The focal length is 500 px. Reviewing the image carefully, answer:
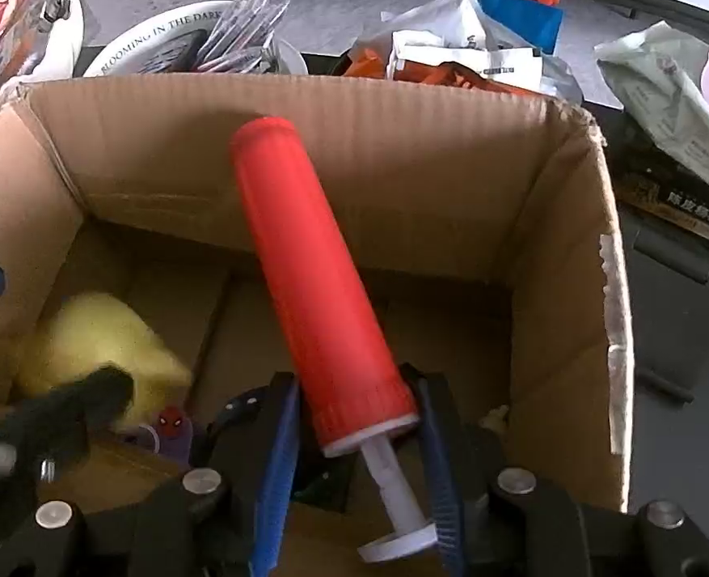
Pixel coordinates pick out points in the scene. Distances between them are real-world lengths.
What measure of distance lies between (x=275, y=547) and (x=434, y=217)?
0.404 feet

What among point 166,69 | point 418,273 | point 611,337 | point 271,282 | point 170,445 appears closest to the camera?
point 611,337

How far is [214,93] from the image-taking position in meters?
0.155

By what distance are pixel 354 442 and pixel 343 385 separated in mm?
13

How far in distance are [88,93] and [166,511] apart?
0.545 feet

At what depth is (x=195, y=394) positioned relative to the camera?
9.69 inches

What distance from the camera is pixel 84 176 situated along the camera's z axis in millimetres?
201

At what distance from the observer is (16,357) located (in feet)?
0.617

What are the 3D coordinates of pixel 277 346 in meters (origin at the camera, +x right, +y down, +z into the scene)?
(-0.040, 0.031, 0.257)

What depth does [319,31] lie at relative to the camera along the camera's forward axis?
1.151 m

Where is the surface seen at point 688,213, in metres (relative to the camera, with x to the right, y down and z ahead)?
(0.216, -0.045, 0.267)

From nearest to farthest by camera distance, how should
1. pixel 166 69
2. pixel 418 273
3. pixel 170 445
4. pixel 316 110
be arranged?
pixel 316 110 → pixel 418 273 → pixel 170 445 → pixel 166 69

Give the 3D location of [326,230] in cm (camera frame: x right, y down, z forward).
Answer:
(-0.8, -1.5, 13.1)

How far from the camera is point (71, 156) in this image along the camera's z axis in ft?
0.633

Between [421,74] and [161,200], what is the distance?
11.9 centimetres

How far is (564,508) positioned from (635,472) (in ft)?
0.635

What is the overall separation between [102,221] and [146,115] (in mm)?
89

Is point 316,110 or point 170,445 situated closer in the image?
point 316,110

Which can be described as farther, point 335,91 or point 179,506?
point 335,91

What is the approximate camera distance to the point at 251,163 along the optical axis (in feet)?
0.466

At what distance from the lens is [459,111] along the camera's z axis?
0.460ft

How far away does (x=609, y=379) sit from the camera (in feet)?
0.315

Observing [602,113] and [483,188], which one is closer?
[483,188]
